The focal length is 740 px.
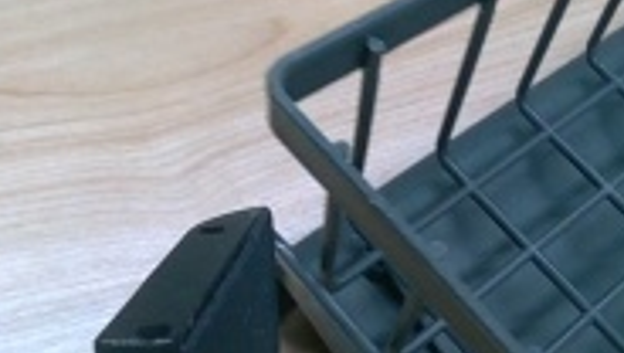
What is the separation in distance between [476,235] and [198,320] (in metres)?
0.135

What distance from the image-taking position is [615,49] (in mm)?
237

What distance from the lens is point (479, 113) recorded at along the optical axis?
23.3cm

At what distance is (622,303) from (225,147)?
0.402 feet

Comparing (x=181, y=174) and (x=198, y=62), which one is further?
(x=198, y=62)

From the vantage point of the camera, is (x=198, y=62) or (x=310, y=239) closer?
(x=310, y=239)

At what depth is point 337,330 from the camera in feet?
0.527

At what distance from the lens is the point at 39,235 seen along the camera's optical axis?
20.9cm

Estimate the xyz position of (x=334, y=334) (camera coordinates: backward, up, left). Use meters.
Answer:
(-0.163, -0.035, -0.005)

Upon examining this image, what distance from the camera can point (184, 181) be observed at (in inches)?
8.64

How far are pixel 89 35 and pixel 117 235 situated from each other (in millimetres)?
72

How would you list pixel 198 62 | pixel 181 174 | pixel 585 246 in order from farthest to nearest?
pixel 198 62 → pixel 181 174 → pixel 585 246

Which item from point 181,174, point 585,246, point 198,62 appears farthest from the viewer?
point 198,62

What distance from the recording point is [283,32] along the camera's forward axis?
0.250 meters

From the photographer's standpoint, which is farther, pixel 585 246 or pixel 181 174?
pixel 181 174

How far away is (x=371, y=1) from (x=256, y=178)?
82 millimetres

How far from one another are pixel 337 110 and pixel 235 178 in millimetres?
40

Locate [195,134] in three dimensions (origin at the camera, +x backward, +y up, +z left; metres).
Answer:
(-0.228, 0.012, 0.034)

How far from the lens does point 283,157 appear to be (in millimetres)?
225

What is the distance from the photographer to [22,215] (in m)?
0.212

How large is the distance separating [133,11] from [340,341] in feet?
0.461

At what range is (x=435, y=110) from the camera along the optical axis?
23.6cm

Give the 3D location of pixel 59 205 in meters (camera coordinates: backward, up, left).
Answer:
(-0.214, -0.008, 0.069)
